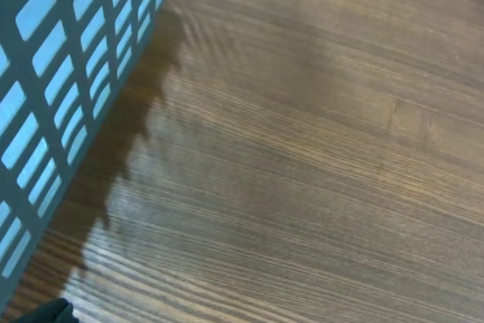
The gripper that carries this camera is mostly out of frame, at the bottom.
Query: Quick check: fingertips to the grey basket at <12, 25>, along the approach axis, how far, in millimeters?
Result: 86mm
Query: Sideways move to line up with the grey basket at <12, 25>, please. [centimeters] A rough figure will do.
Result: 10cm left
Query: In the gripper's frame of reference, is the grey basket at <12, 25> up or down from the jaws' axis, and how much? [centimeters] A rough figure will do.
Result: 5cm up
